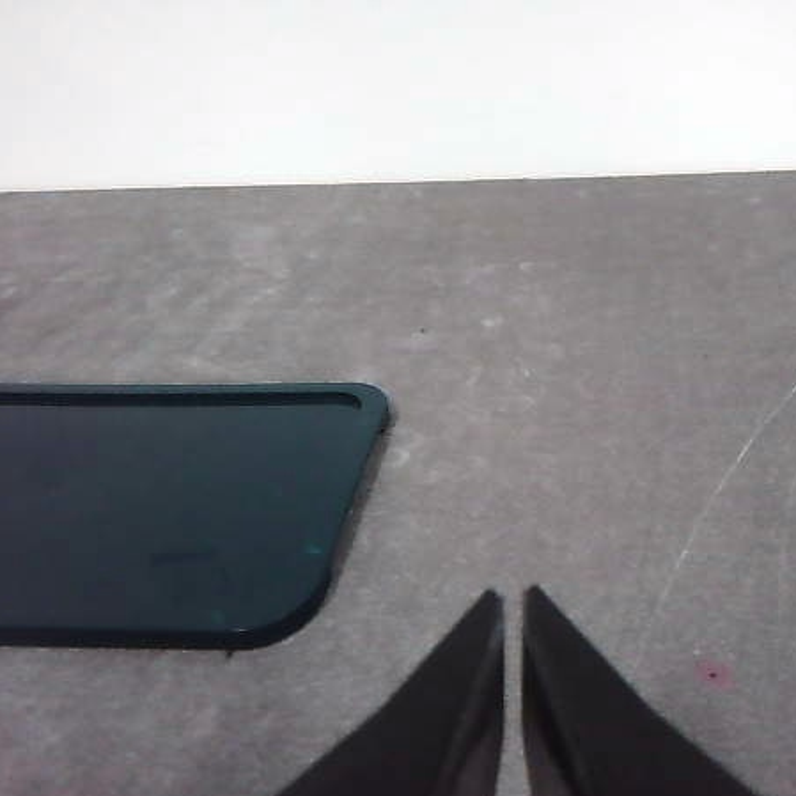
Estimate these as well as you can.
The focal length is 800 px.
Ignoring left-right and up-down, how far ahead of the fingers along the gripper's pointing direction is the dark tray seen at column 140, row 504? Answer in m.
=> 0.193 metres
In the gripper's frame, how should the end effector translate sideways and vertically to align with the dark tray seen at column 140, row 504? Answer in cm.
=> left: 15.2 centimetres; down: 7.9 centimetres
